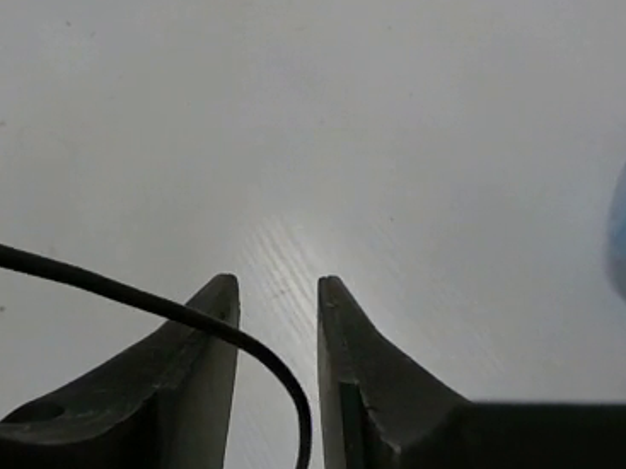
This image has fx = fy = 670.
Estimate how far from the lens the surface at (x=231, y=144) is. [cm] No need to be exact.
40
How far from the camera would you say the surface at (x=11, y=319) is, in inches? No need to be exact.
15
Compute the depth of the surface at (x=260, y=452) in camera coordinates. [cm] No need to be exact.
32
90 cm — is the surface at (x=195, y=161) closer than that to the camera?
yes
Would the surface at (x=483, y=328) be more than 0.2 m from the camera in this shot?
yes
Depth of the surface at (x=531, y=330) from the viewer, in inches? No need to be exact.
13
